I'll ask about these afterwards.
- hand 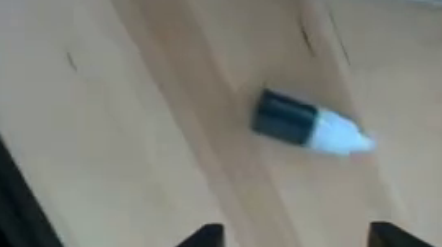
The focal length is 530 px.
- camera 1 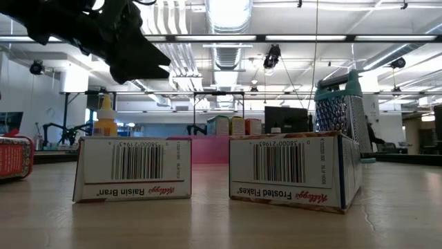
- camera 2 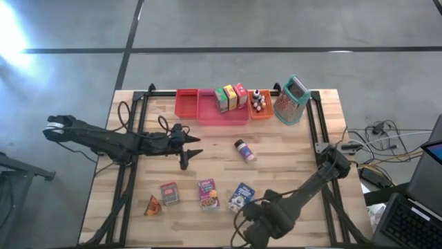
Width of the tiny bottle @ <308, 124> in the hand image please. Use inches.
The true width of the tiny bottle @ <308, 124> in the hand image is 0.7 inches.
